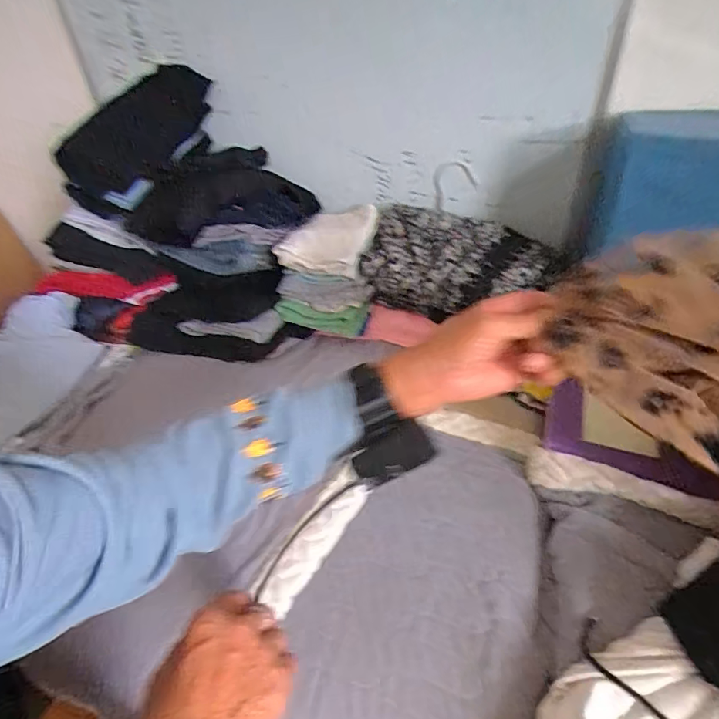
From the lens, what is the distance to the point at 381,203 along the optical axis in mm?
830

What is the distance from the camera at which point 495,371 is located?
14.23 inches

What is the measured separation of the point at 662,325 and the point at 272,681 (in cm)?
35.0

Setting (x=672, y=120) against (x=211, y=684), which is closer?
(x=211, y=684)

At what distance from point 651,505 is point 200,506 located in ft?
1.464

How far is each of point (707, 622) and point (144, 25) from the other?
1.159m

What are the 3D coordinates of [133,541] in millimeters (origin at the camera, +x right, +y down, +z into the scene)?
(-150, 121, 294)

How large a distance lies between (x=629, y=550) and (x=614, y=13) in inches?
25.51

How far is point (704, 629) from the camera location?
35.4cm

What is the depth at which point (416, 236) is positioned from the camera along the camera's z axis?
2.380 feet

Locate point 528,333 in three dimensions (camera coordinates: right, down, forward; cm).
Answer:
(13.4, -2.1, 35.2)

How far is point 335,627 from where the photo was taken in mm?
414

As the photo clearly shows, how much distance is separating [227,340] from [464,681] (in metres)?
0.587

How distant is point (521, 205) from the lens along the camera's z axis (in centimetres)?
72.3

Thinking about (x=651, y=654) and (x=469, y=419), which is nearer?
(x=651, y=654)

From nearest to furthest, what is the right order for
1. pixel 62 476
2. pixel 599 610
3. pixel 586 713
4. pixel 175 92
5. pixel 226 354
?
1. pixel 62 476
2. pixel 586 713
3. pixel 599 610
4. pixel 226 354
5. pixel 175 92

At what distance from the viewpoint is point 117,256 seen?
0.808 meters

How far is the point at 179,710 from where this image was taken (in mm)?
252

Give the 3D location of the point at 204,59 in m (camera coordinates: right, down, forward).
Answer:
(-0.272, -0.529, 0.780)

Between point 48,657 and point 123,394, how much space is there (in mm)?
379

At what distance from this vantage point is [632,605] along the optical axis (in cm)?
39.9

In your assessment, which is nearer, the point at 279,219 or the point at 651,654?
the point at 651,654

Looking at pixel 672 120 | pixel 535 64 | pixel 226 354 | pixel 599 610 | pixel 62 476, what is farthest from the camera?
pixel 226 354
